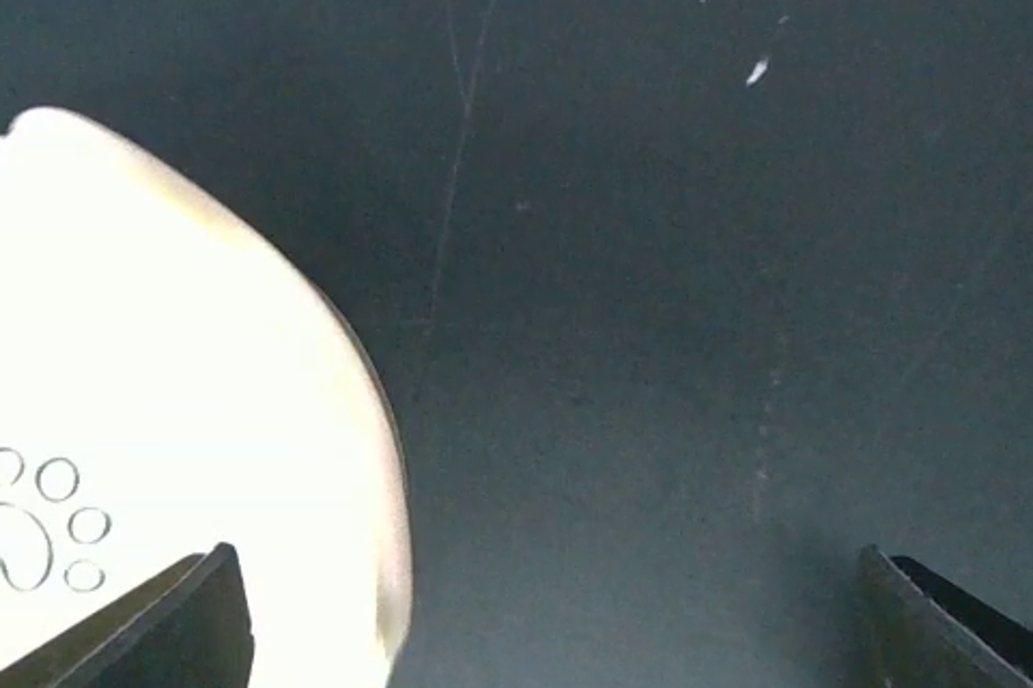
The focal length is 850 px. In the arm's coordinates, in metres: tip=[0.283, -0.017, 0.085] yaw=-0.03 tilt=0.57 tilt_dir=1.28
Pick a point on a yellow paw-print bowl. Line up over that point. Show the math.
Yellow paw-print bowl: pixel (67, 497)
Where the gripper would land: (487, 509)
Gap right in the picture ≈ -0.078 m
Gap up in the picture ≈ 0.004 m
Picture right, in the arm's axes = (cos(yaw), sin(yaw)) = (cos(-0.03), sin(-0.03)) = (1.000, -0.030)
Picture up, in the arm's axes = (-sin(yaw), cos(yaw)) = (0.030, 1.000)
Move = gap right × picture right + gap up × picture up = -0.078 × (1.000, -0.030) + 0.004 × (0.030, 1.000) = (-0.078, 0.006) m
Goal = tip + move = (0.283, -0.017) + (-0.078, 0.006) = (0.205, -0.011) m
Length of the move = √((-0.078)² + 0.006²) = 0.078 m
Lined up before moving (within 0.02 m)? 0.078 ≥ 0.02, so no
